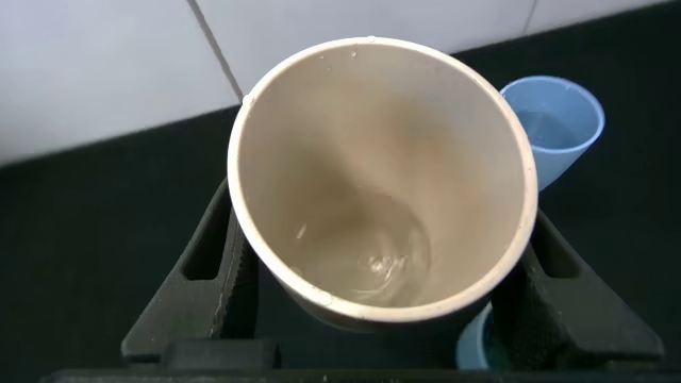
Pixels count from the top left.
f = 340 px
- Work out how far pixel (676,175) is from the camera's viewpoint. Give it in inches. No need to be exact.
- approximately 12 inches
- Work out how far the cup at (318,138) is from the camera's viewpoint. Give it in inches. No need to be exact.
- approximately 5 inches
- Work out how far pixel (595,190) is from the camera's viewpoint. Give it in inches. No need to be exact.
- approximately 13 inches
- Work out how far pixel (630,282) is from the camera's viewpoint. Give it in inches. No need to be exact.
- approximately 11 inches
